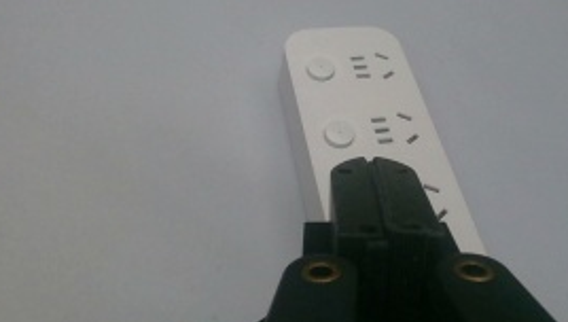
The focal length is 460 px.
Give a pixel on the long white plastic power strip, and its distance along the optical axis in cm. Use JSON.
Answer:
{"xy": [369, 130], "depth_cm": 21.9}

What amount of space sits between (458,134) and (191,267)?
0.165m

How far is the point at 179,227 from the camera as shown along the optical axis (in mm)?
220

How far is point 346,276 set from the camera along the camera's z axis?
0.071 m

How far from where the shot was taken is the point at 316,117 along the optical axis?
221 millimetres

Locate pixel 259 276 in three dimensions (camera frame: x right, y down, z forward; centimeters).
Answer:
(-1.1, 5.3, 21.1)

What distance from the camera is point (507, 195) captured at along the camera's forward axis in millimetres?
242

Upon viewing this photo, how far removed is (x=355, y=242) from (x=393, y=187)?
0.068 ft

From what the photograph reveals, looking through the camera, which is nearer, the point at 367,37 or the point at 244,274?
the point at 244,274

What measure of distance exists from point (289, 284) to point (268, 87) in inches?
8.16

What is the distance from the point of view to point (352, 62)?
0.791 ft

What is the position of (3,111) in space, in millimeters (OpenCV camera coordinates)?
(-143, -25, 246)

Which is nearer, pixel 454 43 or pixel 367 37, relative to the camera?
pixel 367 37

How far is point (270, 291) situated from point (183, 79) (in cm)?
13.1

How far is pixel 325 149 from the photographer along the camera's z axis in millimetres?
212

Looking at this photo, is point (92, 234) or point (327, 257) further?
point (92, 234)

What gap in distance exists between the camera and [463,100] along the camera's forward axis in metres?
0.275

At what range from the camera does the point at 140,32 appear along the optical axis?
0.283m
